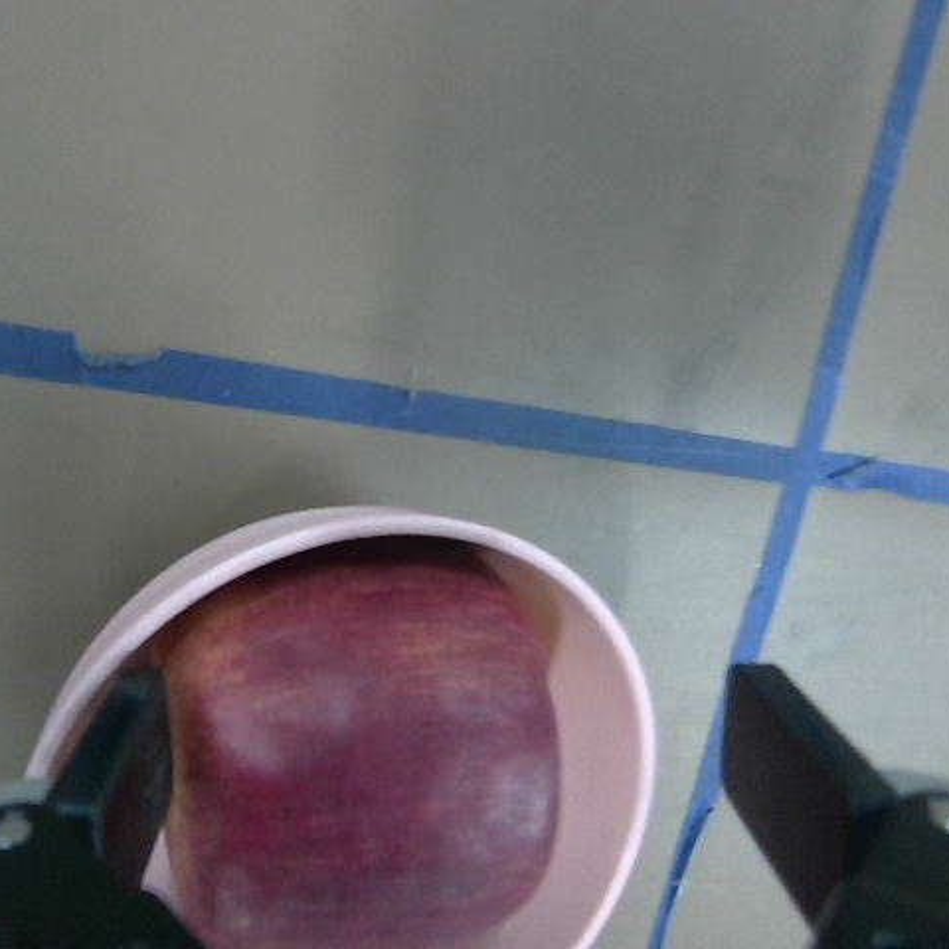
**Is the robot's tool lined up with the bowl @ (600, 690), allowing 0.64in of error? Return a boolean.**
false

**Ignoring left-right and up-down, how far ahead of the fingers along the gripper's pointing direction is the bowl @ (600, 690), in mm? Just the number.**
35

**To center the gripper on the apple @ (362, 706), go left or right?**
left

